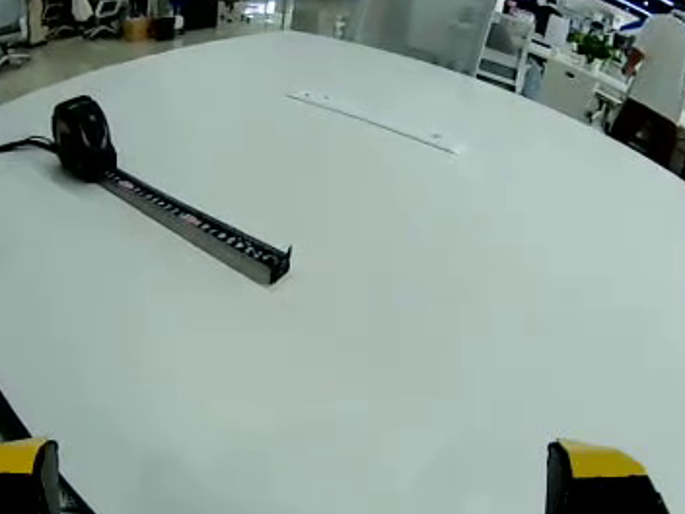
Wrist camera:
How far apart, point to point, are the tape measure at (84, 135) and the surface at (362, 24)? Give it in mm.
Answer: 1119 millimetres.
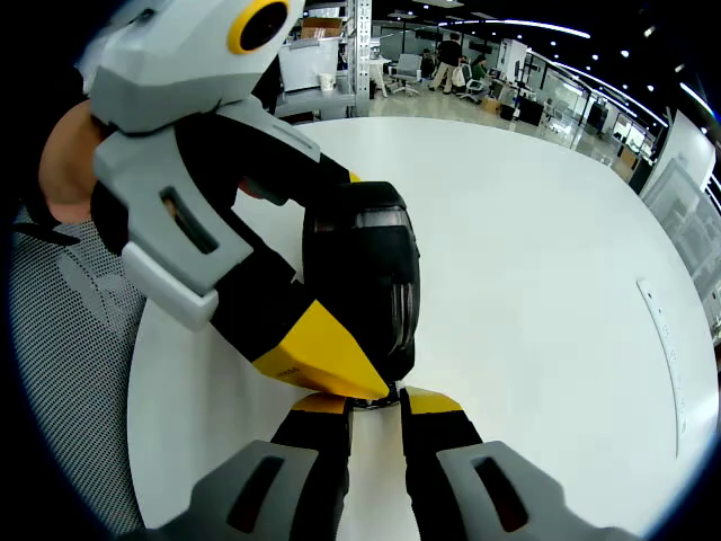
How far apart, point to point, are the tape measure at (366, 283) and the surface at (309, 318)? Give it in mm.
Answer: 23 millimetres.
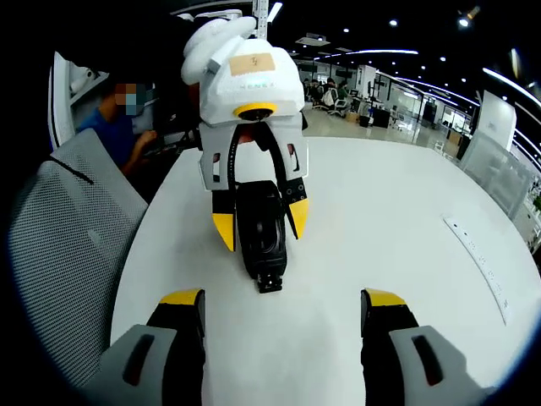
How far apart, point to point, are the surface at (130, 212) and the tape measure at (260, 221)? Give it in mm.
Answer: 277 millimetres.
